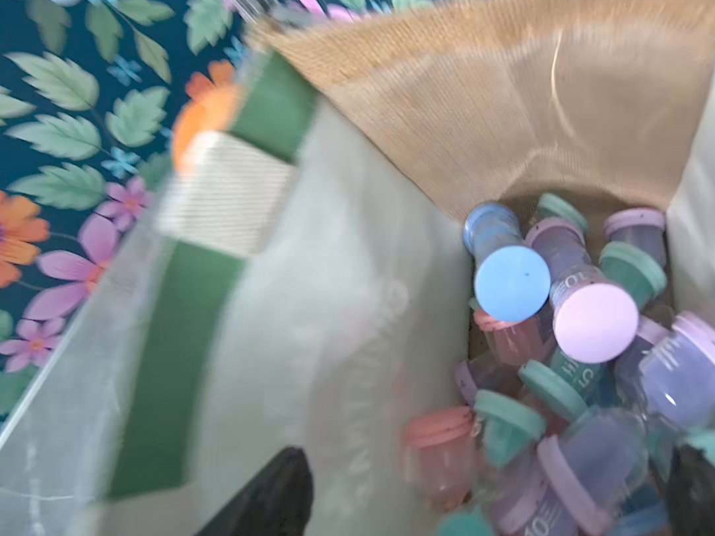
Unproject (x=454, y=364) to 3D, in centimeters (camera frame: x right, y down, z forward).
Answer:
(7.0, 6.2, 30.9)

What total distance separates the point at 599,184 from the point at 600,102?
9.5cm

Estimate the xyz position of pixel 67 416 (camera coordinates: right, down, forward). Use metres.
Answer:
(-0.270, 0.131, 0.539)

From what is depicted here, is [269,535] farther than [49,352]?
No

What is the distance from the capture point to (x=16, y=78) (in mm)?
515

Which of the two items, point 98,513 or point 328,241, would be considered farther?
point 328,241

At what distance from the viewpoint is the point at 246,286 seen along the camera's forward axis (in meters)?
0.18

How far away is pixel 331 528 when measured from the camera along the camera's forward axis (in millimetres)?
214

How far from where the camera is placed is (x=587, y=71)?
15.8 centimetres

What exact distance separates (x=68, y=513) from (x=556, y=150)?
521 millimetres

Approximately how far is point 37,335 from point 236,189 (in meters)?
0.56

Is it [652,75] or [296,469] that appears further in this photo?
[652,75]

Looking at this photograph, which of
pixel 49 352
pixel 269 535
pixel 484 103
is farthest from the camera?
pixel 49 352

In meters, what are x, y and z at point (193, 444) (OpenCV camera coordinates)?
(-0.049, 0.052, 0.167)

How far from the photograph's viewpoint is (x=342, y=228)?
21.0cm

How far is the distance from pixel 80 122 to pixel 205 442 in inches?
20.05

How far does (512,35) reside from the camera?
147 mm

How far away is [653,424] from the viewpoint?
19.0 cm

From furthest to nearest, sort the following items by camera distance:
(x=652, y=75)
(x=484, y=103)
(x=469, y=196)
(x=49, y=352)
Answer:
(x=49, y=352) → (x=469, y=196) → (x=484, y=103) → (x=652, y=75)

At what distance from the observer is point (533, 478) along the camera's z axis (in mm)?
242

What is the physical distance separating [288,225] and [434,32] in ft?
0.29

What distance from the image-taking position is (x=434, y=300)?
0.958ft

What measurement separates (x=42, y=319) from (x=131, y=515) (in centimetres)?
55.4
